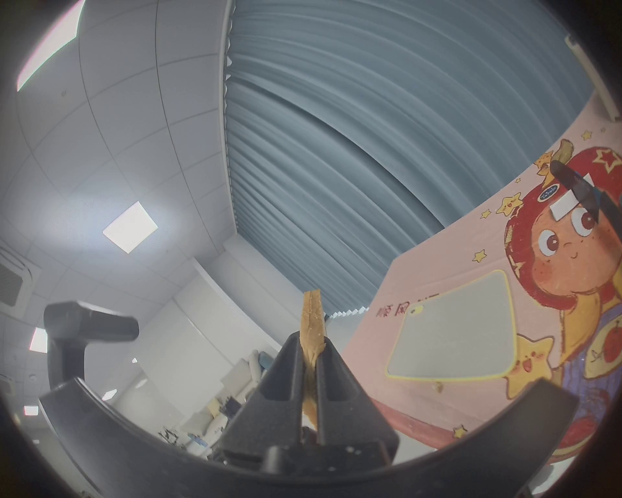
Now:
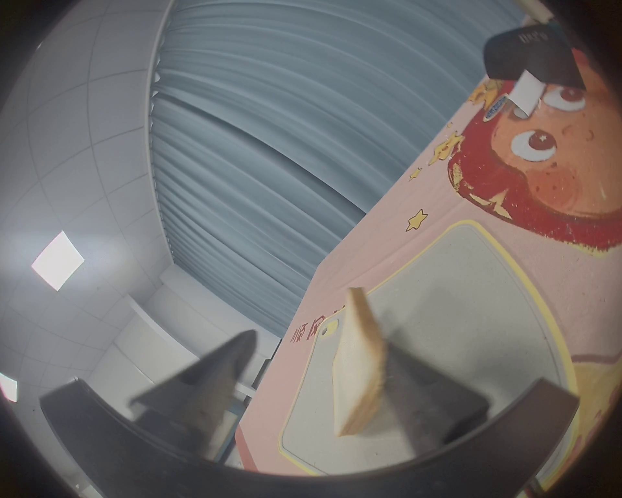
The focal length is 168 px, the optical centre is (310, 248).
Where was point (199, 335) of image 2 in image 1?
[252, 298]
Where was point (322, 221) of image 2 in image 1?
[392, 216]
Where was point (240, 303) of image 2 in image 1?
[294, 275]
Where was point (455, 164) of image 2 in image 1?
[510, 226]
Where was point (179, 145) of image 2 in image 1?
[256, 129]
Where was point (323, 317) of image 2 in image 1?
[408, 302]
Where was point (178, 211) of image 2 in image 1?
[249, 188]
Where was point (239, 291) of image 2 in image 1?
[297, 264]
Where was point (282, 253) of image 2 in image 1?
[348, 237]
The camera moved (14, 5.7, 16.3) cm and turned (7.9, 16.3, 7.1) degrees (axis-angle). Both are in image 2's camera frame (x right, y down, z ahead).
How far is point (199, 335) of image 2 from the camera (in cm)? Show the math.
Match in image 1: (252, 298)
Lens distortion: too large to triangulate
Depth: about 262.3 cm
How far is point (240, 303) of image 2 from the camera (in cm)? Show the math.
Match in image 1: (294, 275)
Lens distortion: small
Corrected for the turn = (294, 275) rotated by (-7.9, -16.3, -7.1) degrees = (247, 308)
Disparity in x = 247 - 240 = 7 px, too small to triangulate
Depth: about 266.2 cm
